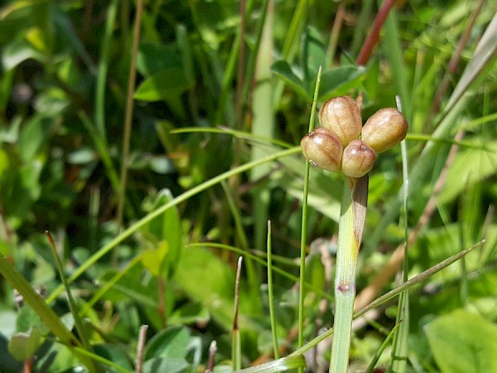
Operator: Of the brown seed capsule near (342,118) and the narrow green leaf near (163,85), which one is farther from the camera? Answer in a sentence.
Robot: Of the narrow green leaf near (163,85) and the brown seed capsule near (342,118), the camera is farther from the narrow green leaf.
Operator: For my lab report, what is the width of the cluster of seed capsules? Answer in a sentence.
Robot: A gripper closing on the cluster of seed capsules needs an opening of about 0.5 inches.
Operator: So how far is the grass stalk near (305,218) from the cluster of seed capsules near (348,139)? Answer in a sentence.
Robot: Taking depth into account, the grass stalk near (305,218) and the cluster of seed capsules near (348,139) are 0.5 inches apart.
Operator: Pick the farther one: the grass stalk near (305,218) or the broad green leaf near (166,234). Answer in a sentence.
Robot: Checking the grass stalk near (305,218) against the broad green leaf near (166,234), the farther from the camera turns out to be the broad green leaf.
